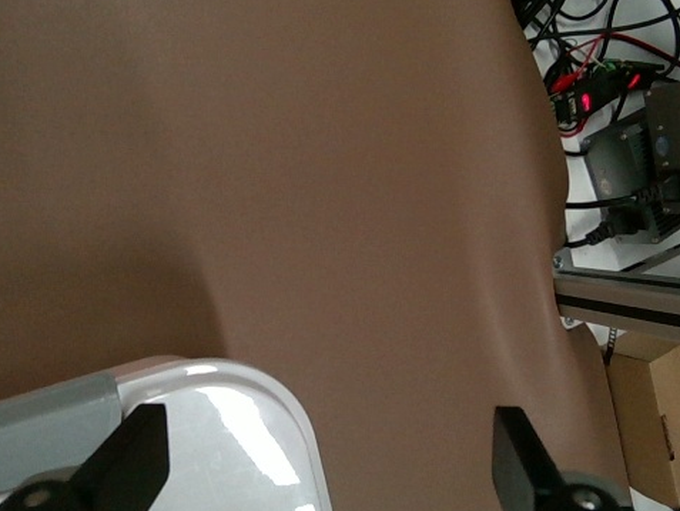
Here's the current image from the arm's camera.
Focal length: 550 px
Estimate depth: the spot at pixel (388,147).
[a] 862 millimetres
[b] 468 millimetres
b
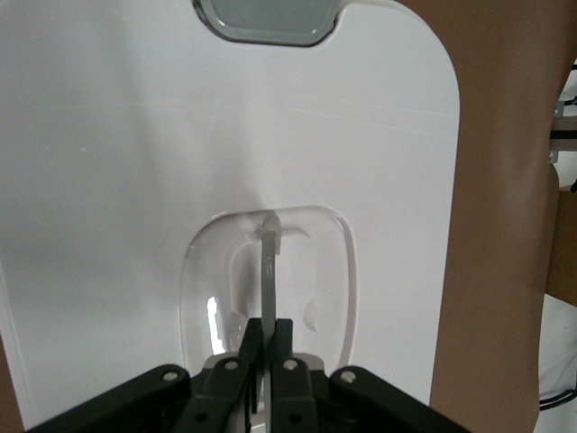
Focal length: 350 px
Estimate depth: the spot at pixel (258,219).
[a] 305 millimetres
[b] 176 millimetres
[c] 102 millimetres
b
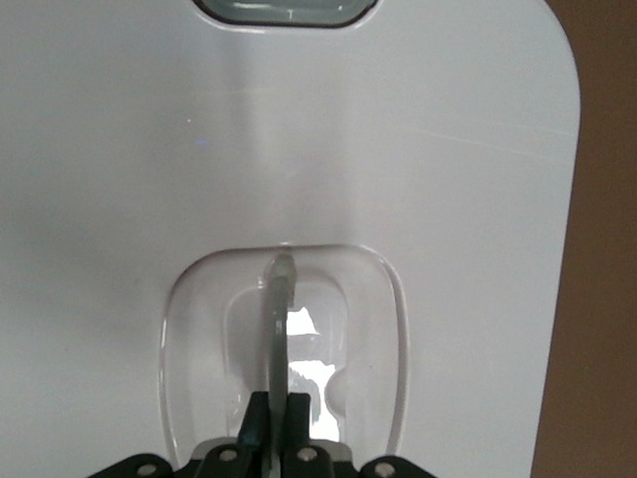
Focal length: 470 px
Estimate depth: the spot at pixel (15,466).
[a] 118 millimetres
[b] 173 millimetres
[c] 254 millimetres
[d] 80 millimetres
b
